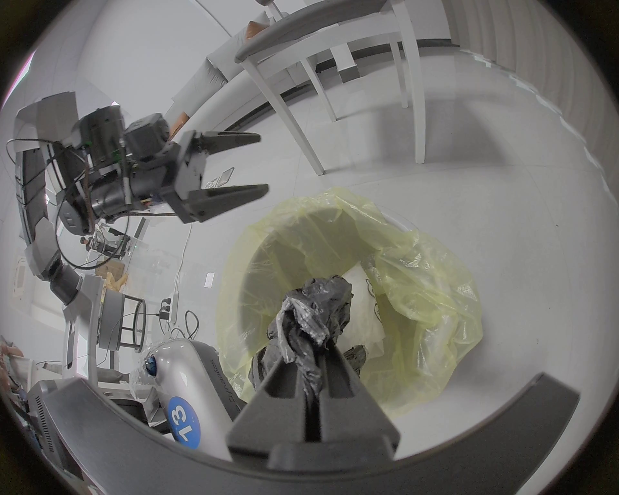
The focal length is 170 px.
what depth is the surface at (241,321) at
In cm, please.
I'd estimate 18.2 centimetres.

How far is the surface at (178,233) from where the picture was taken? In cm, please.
Roughly 103.5 centimetres.

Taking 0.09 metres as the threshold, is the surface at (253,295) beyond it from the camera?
Yes

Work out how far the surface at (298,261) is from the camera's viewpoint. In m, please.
About 0.212 metres from the camera.

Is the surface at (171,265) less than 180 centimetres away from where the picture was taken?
Yes

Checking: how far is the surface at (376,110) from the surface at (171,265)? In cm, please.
Estimated: 145.7 centimetres.

